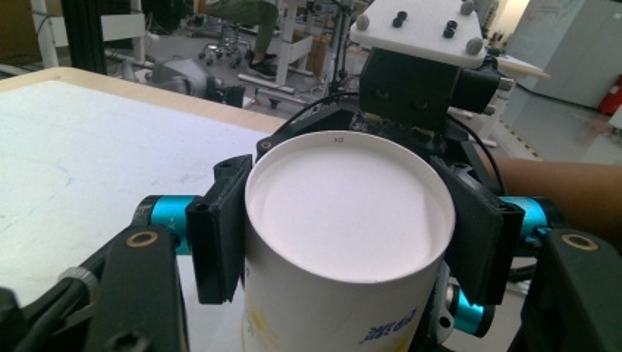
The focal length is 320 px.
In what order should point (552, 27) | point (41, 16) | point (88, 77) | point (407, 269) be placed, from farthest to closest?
point (552, 27)
point (41, 16)
point (88, 77)
point (407, 269)

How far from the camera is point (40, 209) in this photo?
0.263m

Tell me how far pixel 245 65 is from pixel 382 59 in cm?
320.9

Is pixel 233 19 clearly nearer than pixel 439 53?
No

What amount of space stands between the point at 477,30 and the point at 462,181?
7.9 centimetres

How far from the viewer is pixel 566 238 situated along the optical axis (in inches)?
2.57

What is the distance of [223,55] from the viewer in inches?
125.29

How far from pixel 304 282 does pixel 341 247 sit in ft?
0.039

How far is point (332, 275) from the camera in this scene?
0.068 meters

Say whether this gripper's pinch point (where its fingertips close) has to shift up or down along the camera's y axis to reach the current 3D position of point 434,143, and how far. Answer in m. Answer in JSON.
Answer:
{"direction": "up", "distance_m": 0.023}

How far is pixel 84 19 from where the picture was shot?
107.2 cm

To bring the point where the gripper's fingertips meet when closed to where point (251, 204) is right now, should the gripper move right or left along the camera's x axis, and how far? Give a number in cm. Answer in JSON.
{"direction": "left", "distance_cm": 2.5}

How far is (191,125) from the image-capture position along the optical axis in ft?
1.481

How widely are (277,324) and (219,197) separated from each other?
0.114 ft

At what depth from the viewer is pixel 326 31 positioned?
11.095 ft

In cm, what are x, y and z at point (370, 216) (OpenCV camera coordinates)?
(1.5, 1.0, 8.0)

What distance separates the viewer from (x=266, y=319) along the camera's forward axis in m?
0.082

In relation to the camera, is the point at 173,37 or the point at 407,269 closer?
the point at 407,269

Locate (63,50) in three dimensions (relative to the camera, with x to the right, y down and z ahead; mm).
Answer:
(-1430, -724, 1825)

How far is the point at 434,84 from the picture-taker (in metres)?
0.135

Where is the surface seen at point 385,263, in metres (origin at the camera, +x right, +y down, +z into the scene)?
(0.016, 0.019, 0.071)

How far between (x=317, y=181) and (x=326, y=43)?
133.10 inches

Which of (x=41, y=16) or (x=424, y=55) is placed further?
(x=41, y=16)

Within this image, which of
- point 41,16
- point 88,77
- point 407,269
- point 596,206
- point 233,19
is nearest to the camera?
point 407,269

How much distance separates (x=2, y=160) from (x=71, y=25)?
1.062 meters

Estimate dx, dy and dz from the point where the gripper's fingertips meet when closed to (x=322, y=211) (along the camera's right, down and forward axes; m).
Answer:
(-0.007, 0.002, -0.033)

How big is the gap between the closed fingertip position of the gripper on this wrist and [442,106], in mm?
67
